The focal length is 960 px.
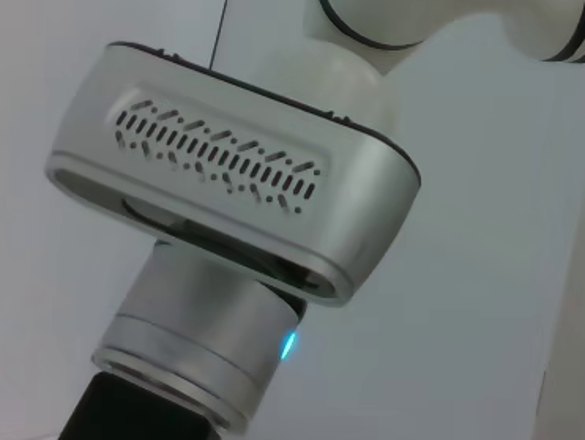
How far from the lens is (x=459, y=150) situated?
89.8 centimetres

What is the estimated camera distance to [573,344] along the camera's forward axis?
5.277 feet

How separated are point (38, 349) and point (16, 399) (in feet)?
0.140

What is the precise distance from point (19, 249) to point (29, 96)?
0.119 metres

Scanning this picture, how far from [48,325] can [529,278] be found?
1.381 ft

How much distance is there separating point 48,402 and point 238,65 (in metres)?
0.372

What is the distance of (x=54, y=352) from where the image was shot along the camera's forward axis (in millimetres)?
828

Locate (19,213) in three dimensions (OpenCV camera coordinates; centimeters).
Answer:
(-20.8, -0.5, 74.2)

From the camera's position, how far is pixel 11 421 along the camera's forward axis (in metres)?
0.795

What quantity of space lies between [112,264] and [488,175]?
35.5 cm

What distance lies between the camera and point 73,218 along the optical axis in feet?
2.661

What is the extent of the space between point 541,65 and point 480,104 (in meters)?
0.067

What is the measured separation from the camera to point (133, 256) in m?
0.918

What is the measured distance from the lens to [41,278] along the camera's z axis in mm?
788

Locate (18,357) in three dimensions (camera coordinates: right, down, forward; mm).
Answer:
(-218, 109, 783)

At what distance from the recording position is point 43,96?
740 mm

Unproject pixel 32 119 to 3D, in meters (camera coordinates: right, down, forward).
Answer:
(-0.197, -0.077, 0.733)

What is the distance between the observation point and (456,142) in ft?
2.952
